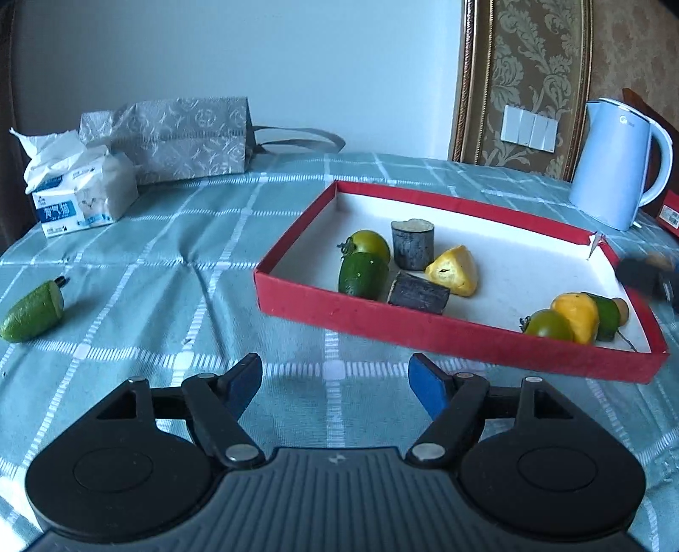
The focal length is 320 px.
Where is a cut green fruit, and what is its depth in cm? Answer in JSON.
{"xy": [364, 273], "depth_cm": 20.8}
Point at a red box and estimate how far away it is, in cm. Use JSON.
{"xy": [284, 297], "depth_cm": 19.5}
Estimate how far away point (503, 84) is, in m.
0.547
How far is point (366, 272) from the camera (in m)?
0.208
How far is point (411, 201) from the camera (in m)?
0.324
